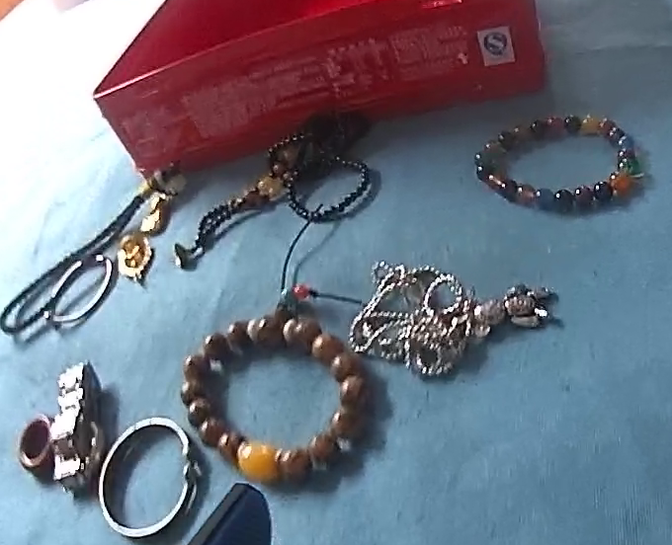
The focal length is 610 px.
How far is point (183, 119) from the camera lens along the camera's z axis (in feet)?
1.05

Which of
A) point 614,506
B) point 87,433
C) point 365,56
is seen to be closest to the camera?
point 614,506

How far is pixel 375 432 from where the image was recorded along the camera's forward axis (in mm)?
197

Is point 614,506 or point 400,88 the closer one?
point 614,506

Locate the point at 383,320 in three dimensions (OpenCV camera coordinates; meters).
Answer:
(0.018, 0.018, 0.223)

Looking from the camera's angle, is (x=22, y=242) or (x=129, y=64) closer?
(x=129, y=64)

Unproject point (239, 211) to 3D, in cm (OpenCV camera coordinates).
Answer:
(-4.9, -3.0, 30.0)

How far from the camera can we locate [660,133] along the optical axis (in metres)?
0.23

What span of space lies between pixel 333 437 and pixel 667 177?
6.45 inches

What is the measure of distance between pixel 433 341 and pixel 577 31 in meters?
0.21

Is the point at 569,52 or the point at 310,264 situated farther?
the point at 569,52

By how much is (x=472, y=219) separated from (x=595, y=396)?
0.302 feet

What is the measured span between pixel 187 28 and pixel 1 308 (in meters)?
0.23

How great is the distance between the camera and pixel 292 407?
0.22 m

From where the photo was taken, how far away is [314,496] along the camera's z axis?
0.628 feet

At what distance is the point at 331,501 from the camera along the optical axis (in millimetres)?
188

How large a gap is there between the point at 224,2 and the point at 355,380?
0.39 meters

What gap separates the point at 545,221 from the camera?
0.736ft

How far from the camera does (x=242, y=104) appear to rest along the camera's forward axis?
12.14 inches

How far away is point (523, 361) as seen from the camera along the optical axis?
0.19 metres

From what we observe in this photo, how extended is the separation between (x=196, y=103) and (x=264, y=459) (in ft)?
0.64

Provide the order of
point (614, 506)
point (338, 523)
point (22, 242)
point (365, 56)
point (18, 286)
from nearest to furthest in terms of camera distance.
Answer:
point (614, 506)
point (338, 523)
point (365, 56)
point (18, 286)
point (22, 242)

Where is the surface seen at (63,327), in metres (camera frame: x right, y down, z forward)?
(-0.150, 0.026, 0.306)
